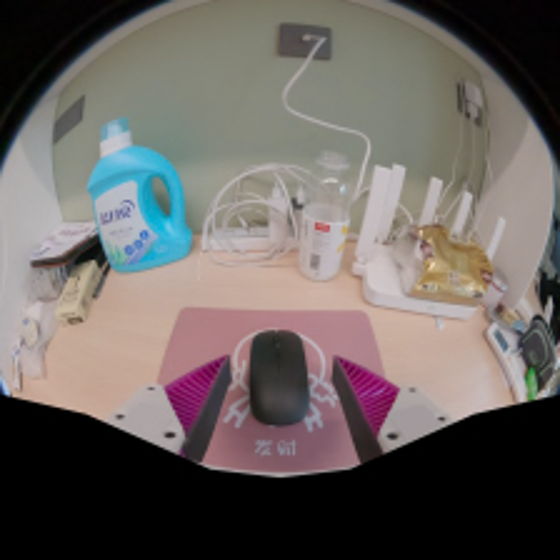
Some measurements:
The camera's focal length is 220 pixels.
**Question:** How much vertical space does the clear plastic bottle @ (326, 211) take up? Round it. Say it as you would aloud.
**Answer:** eighteen centimetres

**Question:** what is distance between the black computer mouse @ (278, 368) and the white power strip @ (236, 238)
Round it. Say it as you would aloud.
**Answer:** twenty-five centimetres

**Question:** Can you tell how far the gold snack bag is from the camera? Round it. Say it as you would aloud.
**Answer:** twenty-four centimetres

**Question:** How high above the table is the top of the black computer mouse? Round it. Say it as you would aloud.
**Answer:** four centimetres

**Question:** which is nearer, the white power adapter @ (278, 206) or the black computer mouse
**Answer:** the black computer mouse

